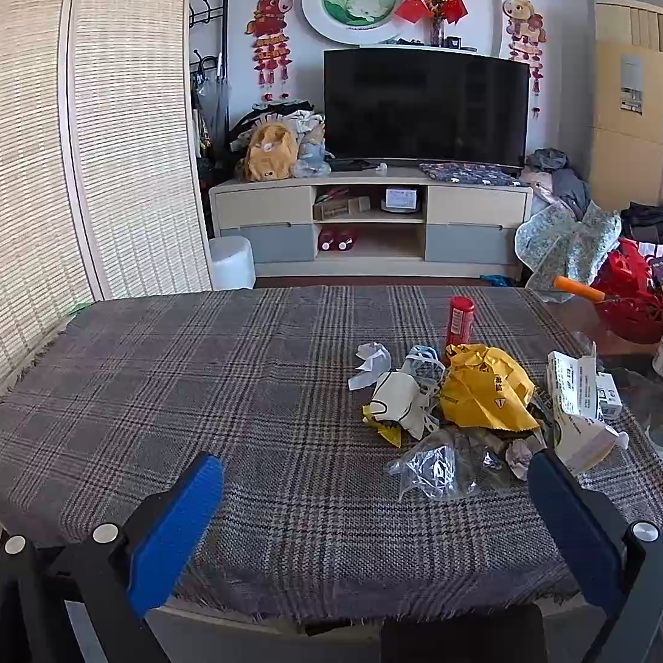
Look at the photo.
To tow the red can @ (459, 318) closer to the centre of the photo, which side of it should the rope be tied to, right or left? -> Left
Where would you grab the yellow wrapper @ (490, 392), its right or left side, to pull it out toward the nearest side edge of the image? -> Right
